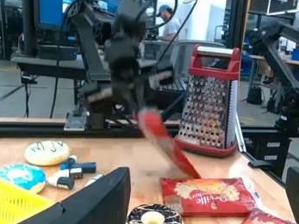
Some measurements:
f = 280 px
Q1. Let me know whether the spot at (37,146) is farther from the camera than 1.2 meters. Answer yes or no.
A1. no

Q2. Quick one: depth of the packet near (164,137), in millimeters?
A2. Roughly 491 millimeters.

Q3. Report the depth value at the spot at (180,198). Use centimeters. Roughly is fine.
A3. It's 44 centimeters away.

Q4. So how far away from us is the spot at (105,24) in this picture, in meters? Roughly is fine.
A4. 0.61 meters.

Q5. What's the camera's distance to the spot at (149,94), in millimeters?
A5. 535 millimeters from the camera.

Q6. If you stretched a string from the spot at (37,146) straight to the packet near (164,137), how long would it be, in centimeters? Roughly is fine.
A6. Around 27 centimeters, point to point.

